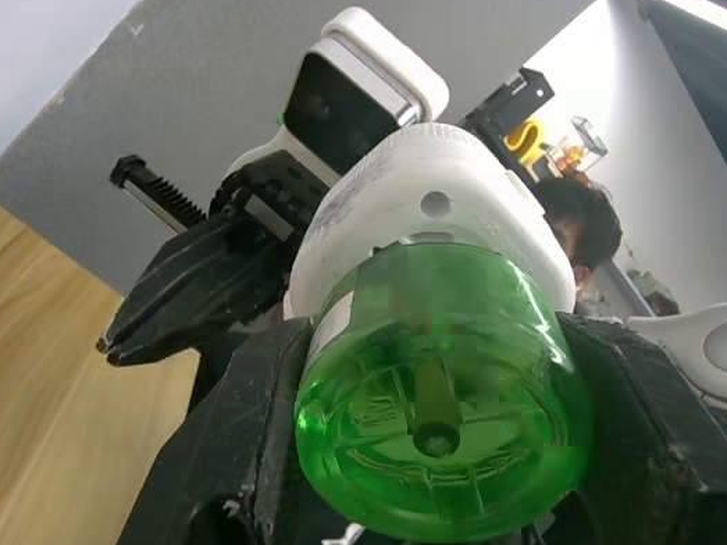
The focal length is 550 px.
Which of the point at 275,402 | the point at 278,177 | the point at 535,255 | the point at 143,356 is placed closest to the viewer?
the point at 275,402

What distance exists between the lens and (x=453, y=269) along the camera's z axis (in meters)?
0.09

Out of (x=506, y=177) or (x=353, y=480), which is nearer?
(x=353, y=480)

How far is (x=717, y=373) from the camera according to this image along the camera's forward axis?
0.27m

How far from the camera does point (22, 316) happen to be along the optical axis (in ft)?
1.44

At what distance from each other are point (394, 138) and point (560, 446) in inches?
3.17

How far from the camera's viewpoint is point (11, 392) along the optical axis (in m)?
0.38

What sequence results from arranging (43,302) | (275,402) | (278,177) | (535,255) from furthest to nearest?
(43,302) → (278,177) → (535,255) → (275,402)

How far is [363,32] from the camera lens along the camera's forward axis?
17.2 cm

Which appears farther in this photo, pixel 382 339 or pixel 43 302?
pixel 43 302

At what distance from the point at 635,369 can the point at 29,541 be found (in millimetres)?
366

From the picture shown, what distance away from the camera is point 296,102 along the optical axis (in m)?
0.19

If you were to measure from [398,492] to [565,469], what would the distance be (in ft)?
0.08

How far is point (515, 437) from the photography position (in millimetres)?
76

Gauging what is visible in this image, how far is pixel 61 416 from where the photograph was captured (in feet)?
1.31

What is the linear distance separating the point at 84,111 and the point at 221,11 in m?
0.20

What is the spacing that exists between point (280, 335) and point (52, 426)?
1.228ft

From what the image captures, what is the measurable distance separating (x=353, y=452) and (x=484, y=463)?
1.9cm

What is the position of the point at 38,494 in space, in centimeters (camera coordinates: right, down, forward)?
(-20.2, 13.7, 34.3)

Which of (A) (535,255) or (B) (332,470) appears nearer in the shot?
(B) (332,470)

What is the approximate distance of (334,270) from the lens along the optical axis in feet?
0.39

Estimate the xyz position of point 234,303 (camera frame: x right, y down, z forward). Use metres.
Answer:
(-0.040, 0.009, 0.171)

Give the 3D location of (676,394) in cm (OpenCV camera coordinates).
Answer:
(3.8, 1.5, 6.6)
